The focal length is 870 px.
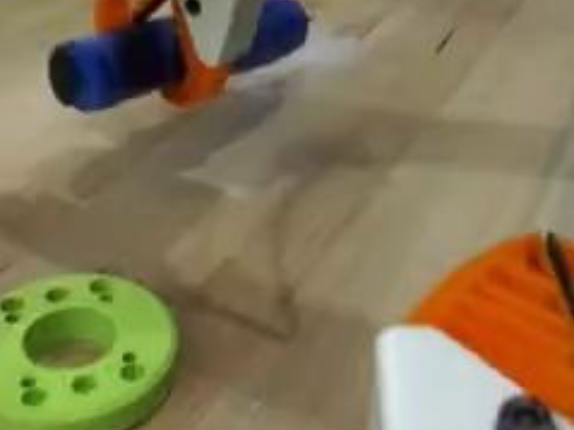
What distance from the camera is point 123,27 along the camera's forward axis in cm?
46.0

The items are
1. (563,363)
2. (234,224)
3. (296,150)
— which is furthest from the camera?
(296,150)

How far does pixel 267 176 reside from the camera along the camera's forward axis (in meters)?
0.515

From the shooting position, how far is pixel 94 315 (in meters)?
0.385

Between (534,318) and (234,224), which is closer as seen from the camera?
(534,318)

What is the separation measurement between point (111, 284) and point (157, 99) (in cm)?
21.5

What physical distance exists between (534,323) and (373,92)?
1.588 feet

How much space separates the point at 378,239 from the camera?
1.534 ft

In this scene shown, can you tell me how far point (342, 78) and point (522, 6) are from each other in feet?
0.760

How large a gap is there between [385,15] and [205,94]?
0.297 m

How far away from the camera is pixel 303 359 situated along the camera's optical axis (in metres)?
0.392

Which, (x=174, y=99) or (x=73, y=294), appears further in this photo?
(x=174, y=99)

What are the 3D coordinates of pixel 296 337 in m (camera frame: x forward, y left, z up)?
(0.403, -0.005, -0.056)

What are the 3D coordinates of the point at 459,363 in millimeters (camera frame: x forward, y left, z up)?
(126, -25, -22)

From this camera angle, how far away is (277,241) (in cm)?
46.2

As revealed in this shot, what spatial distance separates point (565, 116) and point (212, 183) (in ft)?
0.836

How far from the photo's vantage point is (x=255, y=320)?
41.2 centimetres

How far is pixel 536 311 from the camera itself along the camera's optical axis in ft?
0.457

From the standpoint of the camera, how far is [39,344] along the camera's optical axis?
1.246ft

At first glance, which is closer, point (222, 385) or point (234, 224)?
point (222, 385)

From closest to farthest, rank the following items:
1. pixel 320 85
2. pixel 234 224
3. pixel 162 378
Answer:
pixel 162 378
pixel 234 224
pixel 320 85

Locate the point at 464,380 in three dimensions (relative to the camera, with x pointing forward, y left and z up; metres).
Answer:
(0.123, -0.025, -0.024)

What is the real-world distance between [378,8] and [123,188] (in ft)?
1.093
